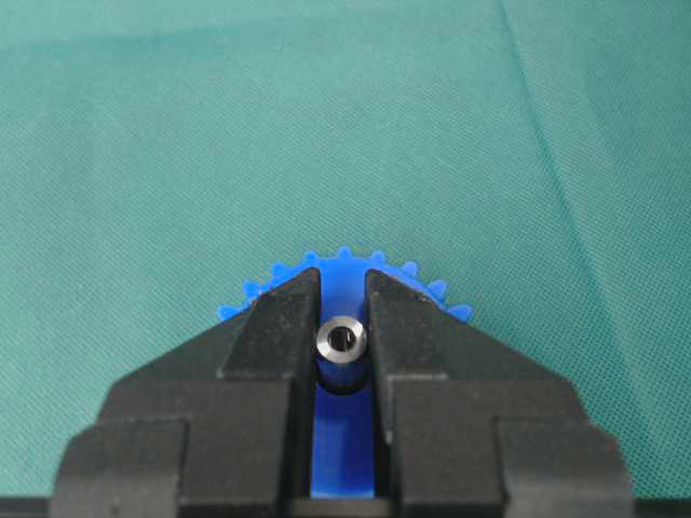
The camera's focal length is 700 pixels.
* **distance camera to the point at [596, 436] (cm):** 8.1
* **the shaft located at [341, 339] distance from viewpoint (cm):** 13.5
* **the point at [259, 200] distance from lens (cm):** 23.9
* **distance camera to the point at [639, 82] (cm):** 25.9
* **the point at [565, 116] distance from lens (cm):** 25.3
